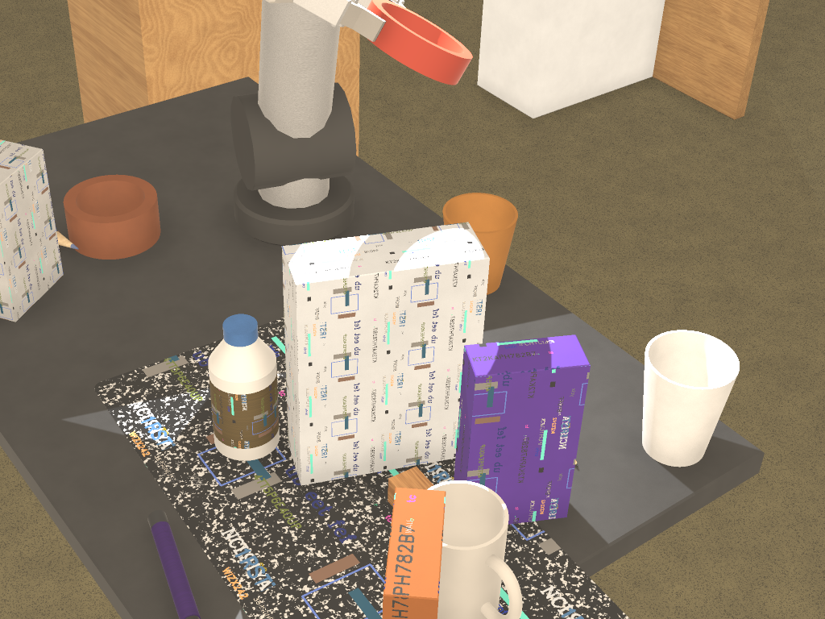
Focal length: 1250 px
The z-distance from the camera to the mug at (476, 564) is 37.1 inches.
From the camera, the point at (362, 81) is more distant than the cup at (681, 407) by 79.0 inches.
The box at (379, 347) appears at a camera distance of 41.0 inches.
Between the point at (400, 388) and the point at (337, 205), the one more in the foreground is the point at (400, 388).
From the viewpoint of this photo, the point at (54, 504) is 42.8 inches away.
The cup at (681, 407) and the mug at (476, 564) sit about 10.5 inches from each other.
